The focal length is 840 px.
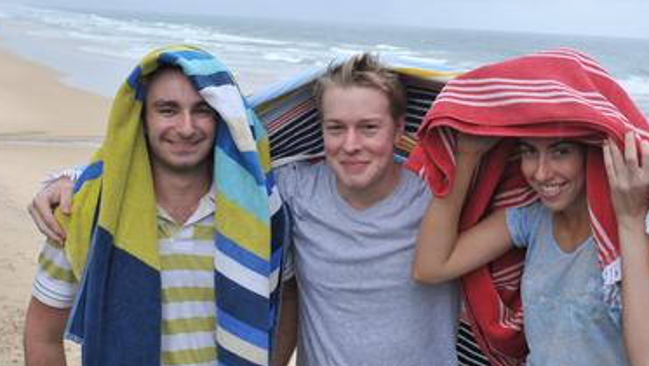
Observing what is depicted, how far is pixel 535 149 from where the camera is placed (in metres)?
2.27

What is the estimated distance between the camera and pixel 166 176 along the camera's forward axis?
2421 millimetres

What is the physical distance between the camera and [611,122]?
6.95ft

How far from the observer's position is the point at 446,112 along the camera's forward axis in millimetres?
2377

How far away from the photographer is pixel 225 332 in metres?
2.35

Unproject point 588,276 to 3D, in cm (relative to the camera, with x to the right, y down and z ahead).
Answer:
(69, 24, 220)

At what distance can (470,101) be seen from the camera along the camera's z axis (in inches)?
93.2

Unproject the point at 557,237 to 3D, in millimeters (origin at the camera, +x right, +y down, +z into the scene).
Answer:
(644, 151, 2312)

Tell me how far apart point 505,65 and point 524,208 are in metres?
0.41

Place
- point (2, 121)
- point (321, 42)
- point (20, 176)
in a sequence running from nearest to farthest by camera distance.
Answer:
point (20, 176) → point (2, 121) → point (321, 42)

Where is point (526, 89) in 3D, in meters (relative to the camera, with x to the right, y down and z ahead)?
(0.55, -0.25, 2.26)

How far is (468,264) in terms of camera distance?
7.98ft

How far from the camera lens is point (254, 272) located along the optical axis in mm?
2317

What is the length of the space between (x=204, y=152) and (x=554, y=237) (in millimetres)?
1009

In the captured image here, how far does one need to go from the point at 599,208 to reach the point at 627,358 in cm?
39

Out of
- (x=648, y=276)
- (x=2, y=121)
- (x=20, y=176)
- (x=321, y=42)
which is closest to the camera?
(x=648, y=276)

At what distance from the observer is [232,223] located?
7.63ft

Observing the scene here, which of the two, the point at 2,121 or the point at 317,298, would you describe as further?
the point at 2,121

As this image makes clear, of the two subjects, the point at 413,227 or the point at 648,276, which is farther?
the point at 413,227

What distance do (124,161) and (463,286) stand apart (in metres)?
1.07

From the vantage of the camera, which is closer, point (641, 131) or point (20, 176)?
point (641, 131)

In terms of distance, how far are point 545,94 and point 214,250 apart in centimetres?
99

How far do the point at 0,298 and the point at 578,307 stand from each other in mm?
6555
